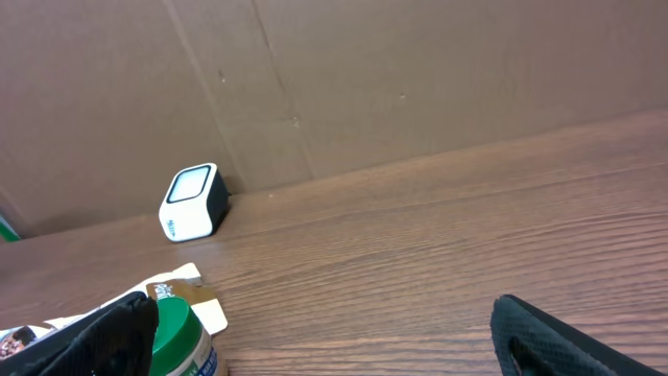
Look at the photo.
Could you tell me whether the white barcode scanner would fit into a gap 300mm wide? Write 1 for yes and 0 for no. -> 1
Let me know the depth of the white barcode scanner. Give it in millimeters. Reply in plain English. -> The camera is 547mm from the white barcode scanner.
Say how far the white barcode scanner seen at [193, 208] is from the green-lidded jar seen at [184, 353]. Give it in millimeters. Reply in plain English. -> It's about 326mm.
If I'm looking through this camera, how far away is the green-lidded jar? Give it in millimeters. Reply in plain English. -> I'd estimate 254mm.
